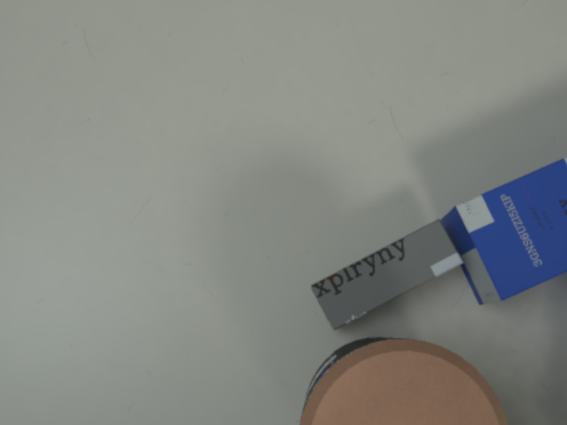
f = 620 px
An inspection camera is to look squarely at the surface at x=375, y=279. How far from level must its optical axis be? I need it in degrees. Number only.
90

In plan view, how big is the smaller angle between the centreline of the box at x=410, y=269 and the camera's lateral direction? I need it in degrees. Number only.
27

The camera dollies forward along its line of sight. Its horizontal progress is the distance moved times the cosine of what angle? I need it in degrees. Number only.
78

